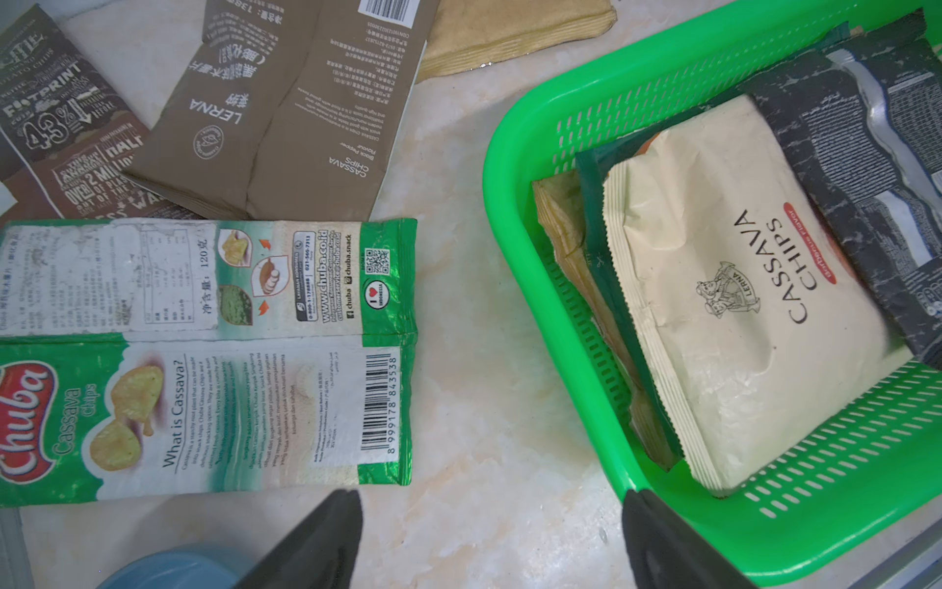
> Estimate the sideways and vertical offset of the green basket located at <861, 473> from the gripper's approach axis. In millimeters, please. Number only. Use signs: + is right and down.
194, 57
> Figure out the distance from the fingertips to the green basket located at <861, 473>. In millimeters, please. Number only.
208
